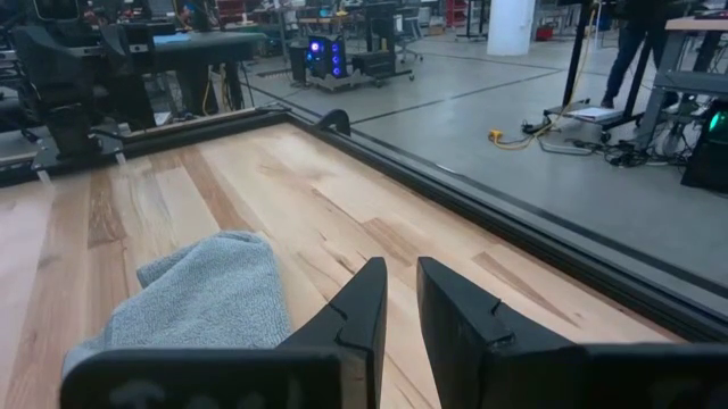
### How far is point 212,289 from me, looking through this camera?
299 mm.

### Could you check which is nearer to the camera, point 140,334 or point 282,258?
Point 140,334.

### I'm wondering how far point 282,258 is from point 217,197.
184 mm.

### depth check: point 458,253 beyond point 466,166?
No.

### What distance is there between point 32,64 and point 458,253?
560 mm.

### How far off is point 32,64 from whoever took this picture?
455 mm.

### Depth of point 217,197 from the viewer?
491 mm.

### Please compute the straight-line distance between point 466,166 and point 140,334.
2612 mm.

